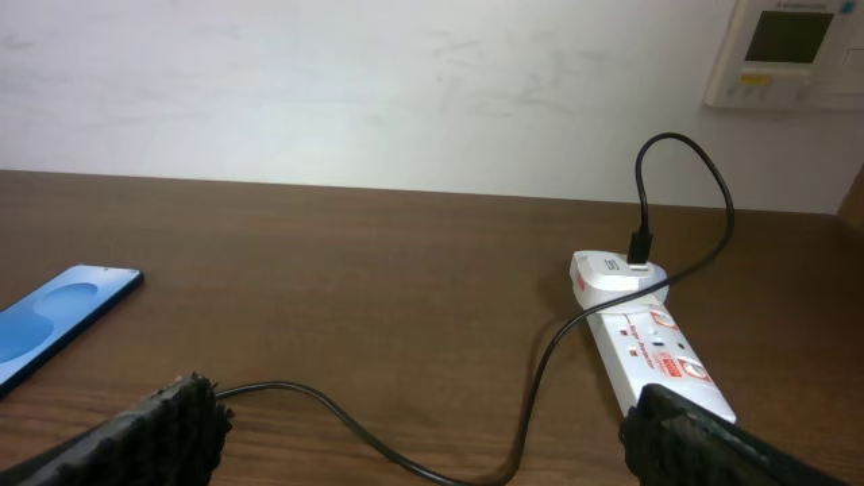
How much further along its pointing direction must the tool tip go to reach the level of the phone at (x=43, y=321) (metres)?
0.216 m.
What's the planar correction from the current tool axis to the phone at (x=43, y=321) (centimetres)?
Left by 31.0 cm, down by 13.2 cm.
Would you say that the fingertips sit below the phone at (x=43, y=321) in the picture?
Yes.
